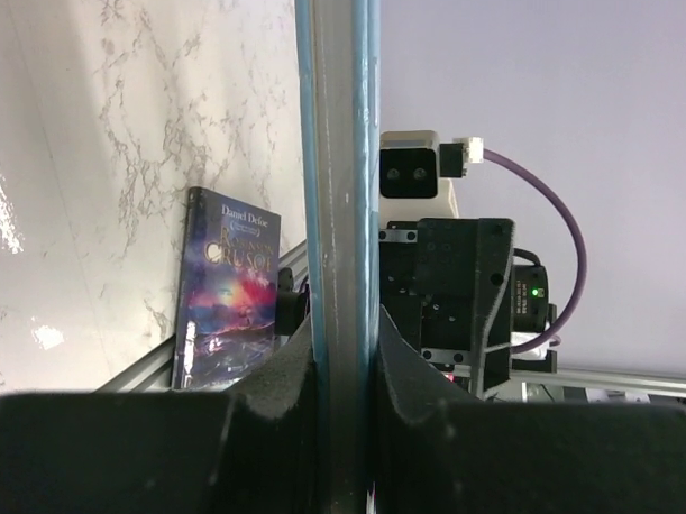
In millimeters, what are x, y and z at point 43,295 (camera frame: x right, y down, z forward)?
(-225, 29, 331)

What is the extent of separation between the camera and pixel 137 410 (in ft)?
0.11

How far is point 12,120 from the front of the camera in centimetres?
30.8

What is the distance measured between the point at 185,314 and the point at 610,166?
68.0cm

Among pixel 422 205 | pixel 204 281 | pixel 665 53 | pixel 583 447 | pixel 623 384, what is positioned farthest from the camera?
pixel 623 384

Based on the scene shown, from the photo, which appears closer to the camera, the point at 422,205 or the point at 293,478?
the point at 293,478

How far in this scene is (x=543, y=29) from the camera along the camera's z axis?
67.1cm

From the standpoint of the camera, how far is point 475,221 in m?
0.28

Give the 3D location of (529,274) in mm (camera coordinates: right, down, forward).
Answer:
(146, 14, 340)

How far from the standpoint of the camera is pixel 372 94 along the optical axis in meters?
0.08

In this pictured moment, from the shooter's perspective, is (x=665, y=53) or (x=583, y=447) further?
(x=665, y=53)

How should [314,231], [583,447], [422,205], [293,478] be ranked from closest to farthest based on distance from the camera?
[583,447], [293,478], [314,231], [422,205]

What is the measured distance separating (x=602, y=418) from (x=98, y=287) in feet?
1.36

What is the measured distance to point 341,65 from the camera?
75mm

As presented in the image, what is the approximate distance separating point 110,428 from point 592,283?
2.870ft

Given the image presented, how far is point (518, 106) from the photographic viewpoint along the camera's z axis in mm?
718

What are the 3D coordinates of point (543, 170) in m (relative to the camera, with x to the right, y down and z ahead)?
(0.342, -0.148, 0.739)

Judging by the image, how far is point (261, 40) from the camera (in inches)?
24.81

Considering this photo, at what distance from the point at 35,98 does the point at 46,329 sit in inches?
6.76

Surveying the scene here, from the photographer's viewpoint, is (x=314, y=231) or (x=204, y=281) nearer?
(x=314, y=231)

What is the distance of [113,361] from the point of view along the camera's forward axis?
1.297ft

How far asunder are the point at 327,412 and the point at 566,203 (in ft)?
2.52

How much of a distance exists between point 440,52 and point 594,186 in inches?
13.49
